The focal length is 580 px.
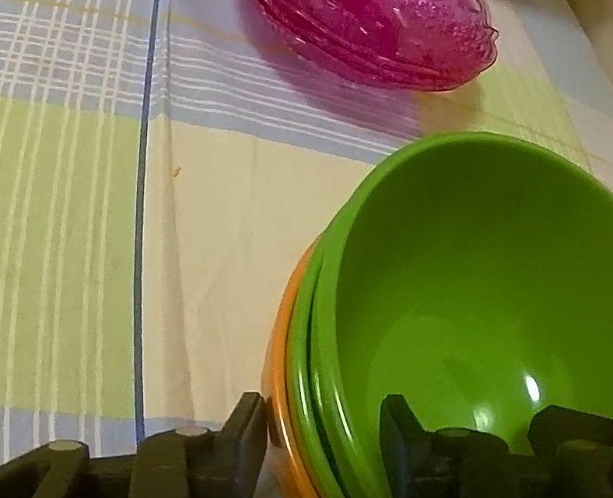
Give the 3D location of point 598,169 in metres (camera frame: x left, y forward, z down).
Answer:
(-0.249, 0.450, -0.070)

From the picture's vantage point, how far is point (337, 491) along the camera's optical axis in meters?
0.128

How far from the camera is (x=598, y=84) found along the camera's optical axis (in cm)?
53.5

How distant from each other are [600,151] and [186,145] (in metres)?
0.370

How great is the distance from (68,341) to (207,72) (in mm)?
172

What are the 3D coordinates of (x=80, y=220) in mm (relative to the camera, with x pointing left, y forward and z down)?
(100, 244, -13)

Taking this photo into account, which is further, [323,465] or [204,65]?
[204,65]

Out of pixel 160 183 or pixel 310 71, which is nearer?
pixel 160 183

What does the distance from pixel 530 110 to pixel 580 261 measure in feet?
0.915

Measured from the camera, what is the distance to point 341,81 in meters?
0.357

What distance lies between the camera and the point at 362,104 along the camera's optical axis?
355mm

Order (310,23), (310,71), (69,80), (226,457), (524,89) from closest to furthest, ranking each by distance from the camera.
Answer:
1. (226,457)
2. (69,80)
3. (310,23)
4. (310,71)
5. (524,89)

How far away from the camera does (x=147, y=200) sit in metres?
0.263

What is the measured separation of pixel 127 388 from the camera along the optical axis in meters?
0.219

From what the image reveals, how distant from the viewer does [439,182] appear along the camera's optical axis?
0.189 meters

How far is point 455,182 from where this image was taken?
192 mm

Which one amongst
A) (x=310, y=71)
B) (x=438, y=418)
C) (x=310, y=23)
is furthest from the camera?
(x=310, y=71)

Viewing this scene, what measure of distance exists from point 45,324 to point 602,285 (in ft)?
0.718

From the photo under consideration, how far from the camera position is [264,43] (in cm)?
34.6

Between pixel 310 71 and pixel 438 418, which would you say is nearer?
pixel 438 418

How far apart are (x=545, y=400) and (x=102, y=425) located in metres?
0.175

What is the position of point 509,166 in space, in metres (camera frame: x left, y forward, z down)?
(-0.070, 0.190, -0.029)

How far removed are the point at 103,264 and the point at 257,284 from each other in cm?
7.0
